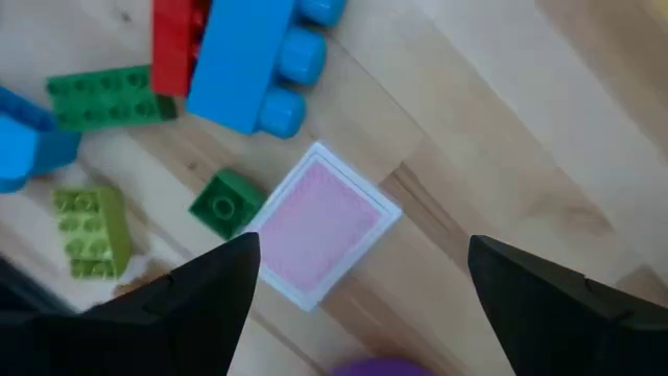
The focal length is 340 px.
1. Tell me whether the pink-backed card at column 316, row 227 is closer to the camera than the spot at column 501, row 257.
Nope
2. Can you estimate how far the spot at column 597, row 116 is from the pink-backed card at column 316, row 227? A rough figure will do.
Approx. 7 inches
3. More than 10 inches between the camera and the spot at column 362, row 22?
Nope
4. How far back from the lens is the spot at column 213, row 126? A rough figure will do.
Approx. 8 inches
5. Seen from the camera, which is farther off, the spot at column 556, row 107 or the spot at column 619, row 330?
The spot at column 556, row 107
6. Which one is farther, camera-wise: the spot at column 436, row 357 or the spot at column 597, row 116?
The spot at column 436, row 357
7. Could you work out the distance between the spot at column 619, row 330 and the spot at column 436, row 357? A rough figure will do.
Approx. 9 inches
